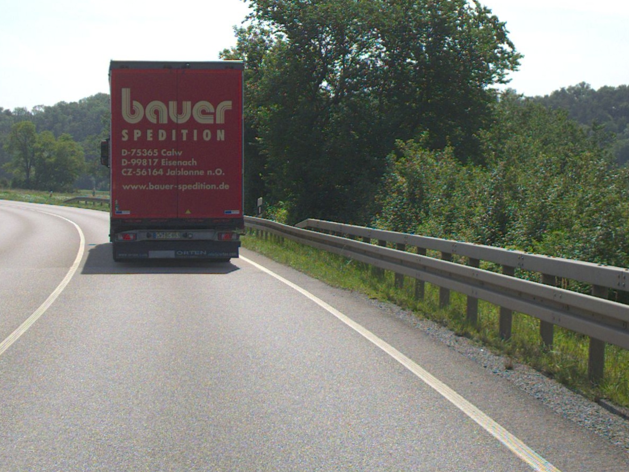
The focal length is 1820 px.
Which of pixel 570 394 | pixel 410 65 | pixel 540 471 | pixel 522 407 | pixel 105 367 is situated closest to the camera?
pixel 540 471

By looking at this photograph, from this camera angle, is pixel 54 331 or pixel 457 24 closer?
pixel 54 331

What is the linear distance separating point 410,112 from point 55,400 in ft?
147

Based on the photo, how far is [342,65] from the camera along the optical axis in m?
60.8

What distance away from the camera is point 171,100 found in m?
33.8

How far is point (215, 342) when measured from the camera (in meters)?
17.1

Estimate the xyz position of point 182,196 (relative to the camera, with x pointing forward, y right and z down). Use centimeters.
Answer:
(3395, -246, -73)

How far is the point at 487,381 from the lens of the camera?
14.0 m

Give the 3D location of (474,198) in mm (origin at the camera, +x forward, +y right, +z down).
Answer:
(43357, 3775, -873)

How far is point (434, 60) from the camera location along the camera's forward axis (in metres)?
58.9

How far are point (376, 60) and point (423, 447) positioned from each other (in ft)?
156

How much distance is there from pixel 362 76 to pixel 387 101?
5.39 feet

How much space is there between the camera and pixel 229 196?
112 feet

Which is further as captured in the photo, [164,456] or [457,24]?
[457,24]

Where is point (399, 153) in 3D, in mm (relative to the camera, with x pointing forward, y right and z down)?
(57349, 2658, -2564)

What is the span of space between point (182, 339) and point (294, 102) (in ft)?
143

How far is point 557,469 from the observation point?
966 centimetres

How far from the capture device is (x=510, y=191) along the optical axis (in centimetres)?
3931

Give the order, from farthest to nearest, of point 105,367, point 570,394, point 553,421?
point 105,367 → point 570,394 → point 553,421

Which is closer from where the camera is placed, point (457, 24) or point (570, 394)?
point (570, 394)

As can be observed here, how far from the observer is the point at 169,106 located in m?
33.9

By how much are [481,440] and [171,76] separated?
23706 millimetres

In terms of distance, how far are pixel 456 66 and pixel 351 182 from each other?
5139 mm
